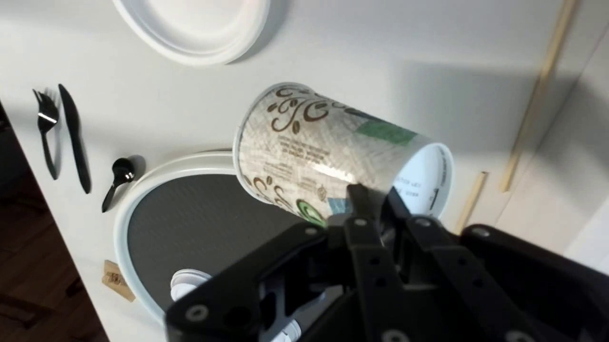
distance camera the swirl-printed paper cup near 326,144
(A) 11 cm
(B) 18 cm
B
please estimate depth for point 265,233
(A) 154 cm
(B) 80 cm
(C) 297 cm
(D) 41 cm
D
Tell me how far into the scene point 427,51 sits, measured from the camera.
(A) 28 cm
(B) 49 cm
A
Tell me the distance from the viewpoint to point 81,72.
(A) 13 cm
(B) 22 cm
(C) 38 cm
C
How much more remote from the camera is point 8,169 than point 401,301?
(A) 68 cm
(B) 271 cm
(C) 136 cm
C
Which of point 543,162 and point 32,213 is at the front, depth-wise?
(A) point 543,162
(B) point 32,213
A
